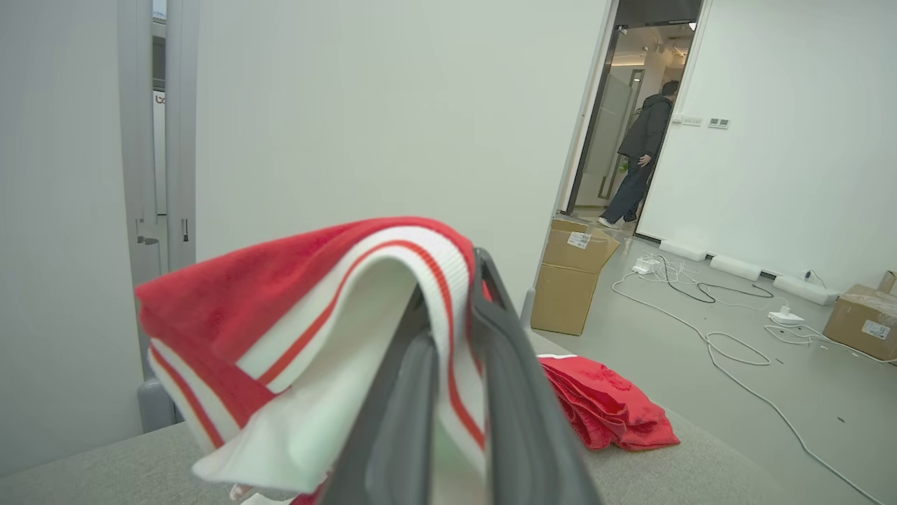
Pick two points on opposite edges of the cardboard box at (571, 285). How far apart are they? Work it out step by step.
Physical size ≈ 52.0 cm
Opposite edges: (559, 332), (587, 226)
Size in the image = √((587 − 559)² + (332 − 226)²) = 110 px
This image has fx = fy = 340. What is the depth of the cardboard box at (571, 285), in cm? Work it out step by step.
Distance from the camera = focal length × physical size ÷ size in the image = 340 × 52.0 ÷ 110 = 160.7 cm
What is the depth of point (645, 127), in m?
3.562
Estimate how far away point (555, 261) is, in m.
1.548
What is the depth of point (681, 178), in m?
3.436
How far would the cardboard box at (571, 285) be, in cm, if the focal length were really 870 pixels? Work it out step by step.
Distance from the camera = focal length × physical size ÷ size in the image = 870 × 52.0 ÷ 110 = 411.3 cm
